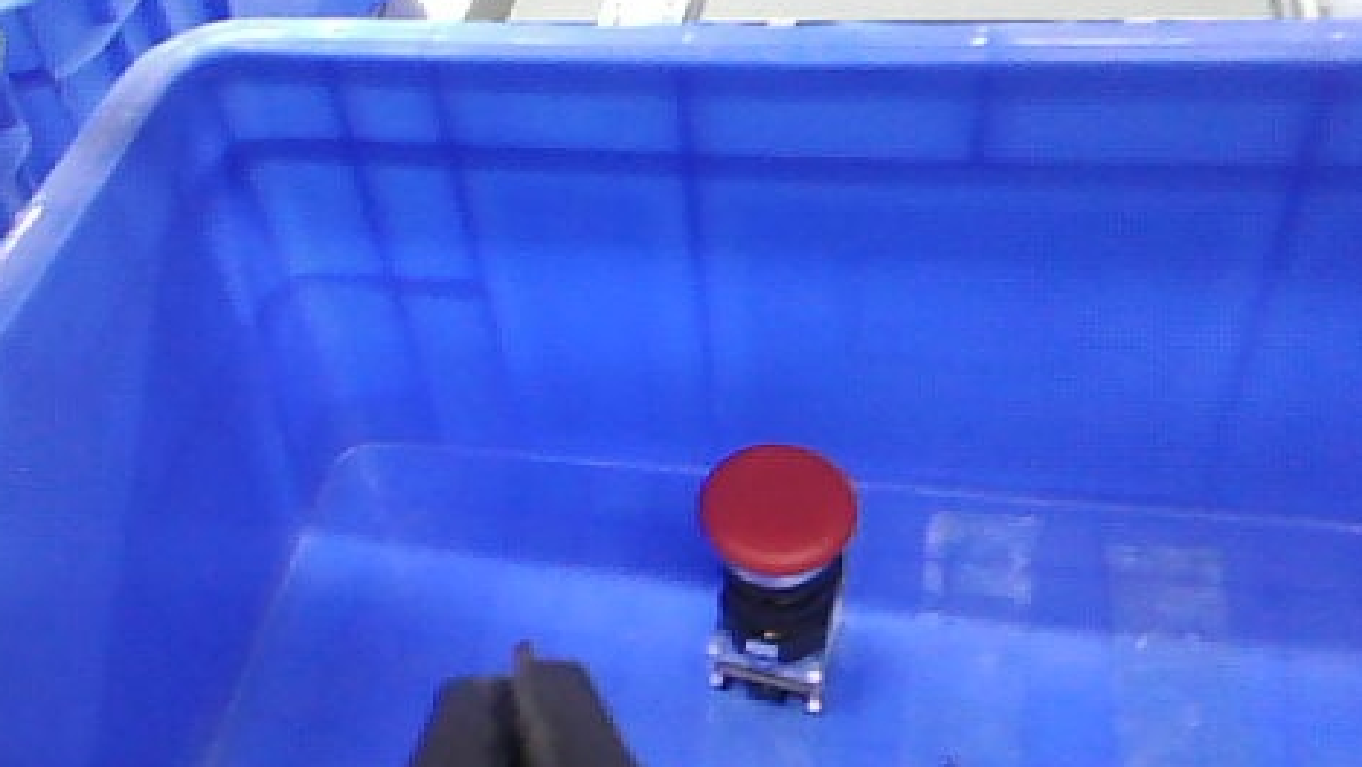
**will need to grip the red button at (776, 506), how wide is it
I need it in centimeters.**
approximately 3.7 cm

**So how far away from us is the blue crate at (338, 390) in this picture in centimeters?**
approximately 45.5 cm

